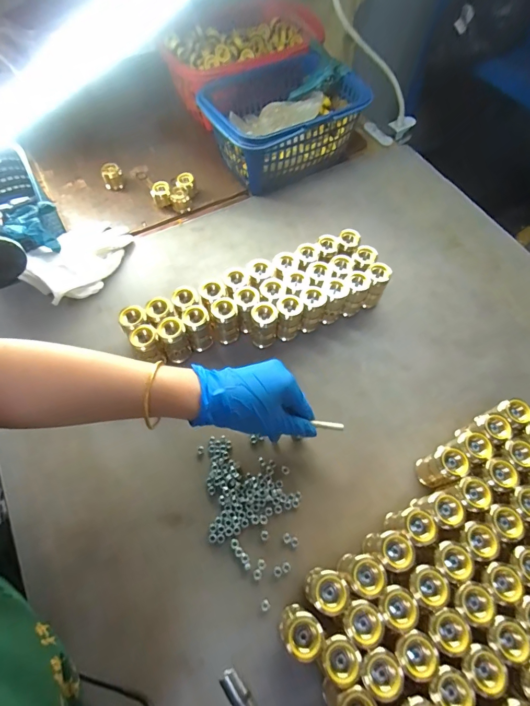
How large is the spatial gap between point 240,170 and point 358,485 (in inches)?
20.34

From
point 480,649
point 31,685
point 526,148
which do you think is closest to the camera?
point 31,685

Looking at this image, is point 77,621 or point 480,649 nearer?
point 480,649

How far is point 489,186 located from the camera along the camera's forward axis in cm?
141.7

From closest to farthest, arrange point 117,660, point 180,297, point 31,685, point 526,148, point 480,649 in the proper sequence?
point 31,685 < point 480,649 < point 117,660 < point 180,297 < point 526,148

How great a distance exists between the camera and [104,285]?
51.1 centimetres

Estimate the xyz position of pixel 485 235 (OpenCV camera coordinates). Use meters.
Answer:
(0.345, -0.183, 0.569)

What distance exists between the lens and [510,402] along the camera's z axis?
15.39 inches

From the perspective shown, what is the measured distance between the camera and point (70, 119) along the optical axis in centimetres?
67.9

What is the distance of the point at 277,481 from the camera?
400 millimetres

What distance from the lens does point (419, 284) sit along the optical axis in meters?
0.536

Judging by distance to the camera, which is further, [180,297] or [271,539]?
[180,297]

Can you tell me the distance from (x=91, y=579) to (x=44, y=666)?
3.45 inches

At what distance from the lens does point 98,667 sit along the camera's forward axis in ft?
1.042

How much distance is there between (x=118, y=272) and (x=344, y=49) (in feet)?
2.829

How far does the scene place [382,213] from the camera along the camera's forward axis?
58.3cm

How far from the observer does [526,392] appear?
1.471 feet

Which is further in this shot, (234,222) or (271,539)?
(234,222)

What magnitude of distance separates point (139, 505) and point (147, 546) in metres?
0.041

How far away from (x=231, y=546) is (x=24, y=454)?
23.7 cm

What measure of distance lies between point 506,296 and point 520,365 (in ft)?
0.369

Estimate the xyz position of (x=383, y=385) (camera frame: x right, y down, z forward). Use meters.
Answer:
(0.150, 0.041, 0.461)

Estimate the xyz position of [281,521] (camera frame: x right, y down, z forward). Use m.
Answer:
(0.018, 0.177, 0.383)
